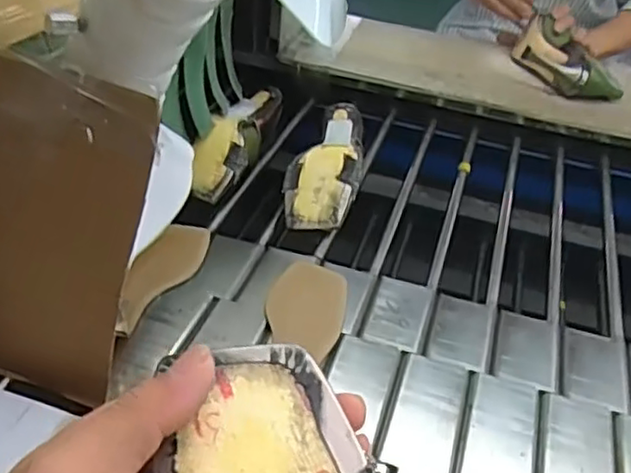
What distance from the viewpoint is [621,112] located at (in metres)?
0.96

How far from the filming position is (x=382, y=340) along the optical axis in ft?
2.06

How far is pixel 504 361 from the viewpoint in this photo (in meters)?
0.63

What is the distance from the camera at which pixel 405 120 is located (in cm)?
102.7

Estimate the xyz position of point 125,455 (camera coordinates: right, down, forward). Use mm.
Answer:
(-61, 70, 213)

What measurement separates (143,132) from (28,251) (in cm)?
11.3

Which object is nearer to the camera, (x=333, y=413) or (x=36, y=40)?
(x=333, y=413)

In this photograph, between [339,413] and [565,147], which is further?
[565,147]

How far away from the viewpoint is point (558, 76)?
100.0 centimetres

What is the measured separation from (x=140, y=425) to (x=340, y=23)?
2.402 feet

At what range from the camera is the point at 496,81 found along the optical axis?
1.02 m

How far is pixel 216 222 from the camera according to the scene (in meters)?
0.77

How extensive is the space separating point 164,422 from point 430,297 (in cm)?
49.4

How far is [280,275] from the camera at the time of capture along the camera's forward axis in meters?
0.69

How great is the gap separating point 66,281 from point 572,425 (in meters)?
0.43

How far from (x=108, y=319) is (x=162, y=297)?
0.617 feet

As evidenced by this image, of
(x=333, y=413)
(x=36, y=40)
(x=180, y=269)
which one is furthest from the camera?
(x=180, y=269)

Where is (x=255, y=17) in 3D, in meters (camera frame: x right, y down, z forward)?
(-0.093, -0.343, 1.038)

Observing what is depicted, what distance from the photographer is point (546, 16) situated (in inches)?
42.19

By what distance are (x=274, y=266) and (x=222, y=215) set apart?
0.11 m

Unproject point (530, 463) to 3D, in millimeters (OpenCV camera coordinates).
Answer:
(174, 184, 537)

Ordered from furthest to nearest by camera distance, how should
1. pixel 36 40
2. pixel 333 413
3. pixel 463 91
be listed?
1. pixel 463 91
2. pixel 36 40
3. pixel 333 413
